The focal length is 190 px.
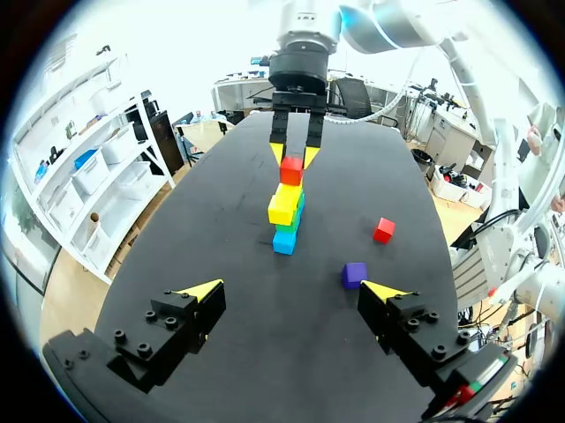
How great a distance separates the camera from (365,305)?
9.2 centimetres

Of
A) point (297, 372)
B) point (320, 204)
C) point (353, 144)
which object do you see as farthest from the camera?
point (353, 144)

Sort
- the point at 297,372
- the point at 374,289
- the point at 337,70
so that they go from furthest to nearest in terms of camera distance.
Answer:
the point at 337,70 > the point at 297,372 > the point at 374,289

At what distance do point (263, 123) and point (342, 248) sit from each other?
0.593m

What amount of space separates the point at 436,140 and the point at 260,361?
231.9 cm

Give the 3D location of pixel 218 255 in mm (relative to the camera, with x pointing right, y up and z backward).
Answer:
(-126, -69, -302)

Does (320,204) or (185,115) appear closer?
(320,204)

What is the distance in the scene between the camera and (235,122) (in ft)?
7.739

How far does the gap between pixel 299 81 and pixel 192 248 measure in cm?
32.1

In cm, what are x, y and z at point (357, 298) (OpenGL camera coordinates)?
(10.0, -12.6, -25.0)

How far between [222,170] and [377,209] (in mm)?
397

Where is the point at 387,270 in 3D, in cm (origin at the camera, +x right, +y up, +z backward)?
(16.5, -9.3, -27.7)

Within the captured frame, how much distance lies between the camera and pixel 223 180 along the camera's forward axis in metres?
0.438

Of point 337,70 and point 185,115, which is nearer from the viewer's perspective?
point 185,115

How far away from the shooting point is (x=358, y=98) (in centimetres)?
128.3

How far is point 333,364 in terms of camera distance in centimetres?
18.5

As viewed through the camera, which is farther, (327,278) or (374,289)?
(327,278)

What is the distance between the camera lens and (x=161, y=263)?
283 millimetres

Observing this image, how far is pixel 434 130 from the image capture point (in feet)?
4.793

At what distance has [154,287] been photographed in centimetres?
25.0

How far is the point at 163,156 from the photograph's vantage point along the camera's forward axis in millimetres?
1523

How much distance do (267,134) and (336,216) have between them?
416mm

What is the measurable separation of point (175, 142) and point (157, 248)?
185.7 centimetres
